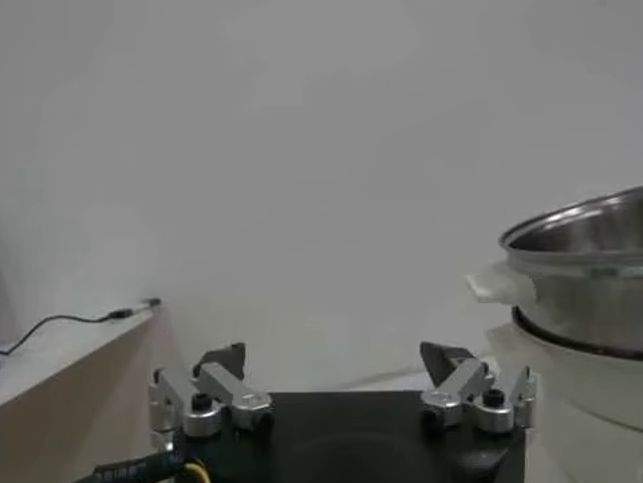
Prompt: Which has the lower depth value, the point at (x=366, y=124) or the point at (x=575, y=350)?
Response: The point at (x=575, y=350).

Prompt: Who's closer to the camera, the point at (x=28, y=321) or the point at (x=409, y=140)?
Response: The point at (x=409, y=140).

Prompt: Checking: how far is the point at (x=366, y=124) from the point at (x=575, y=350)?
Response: 45.6 cm.

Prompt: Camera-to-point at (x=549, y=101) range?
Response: 63.9 cm.

